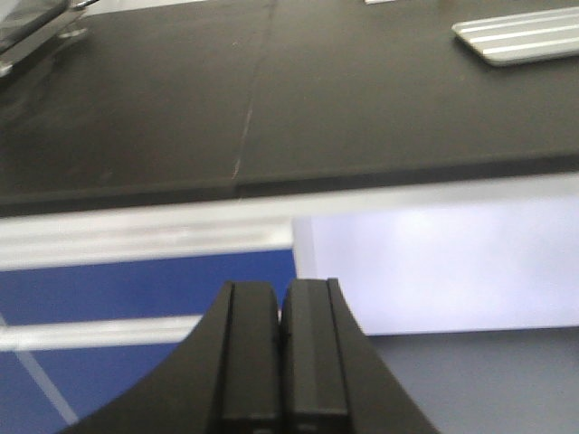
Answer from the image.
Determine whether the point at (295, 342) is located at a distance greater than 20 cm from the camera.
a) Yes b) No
b)
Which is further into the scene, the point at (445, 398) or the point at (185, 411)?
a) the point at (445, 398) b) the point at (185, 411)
a)
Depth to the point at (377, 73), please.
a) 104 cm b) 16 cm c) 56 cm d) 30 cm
c)
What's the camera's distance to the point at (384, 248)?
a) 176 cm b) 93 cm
b)
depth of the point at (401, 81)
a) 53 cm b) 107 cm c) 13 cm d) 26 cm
a)
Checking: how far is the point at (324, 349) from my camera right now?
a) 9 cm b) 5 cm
a)
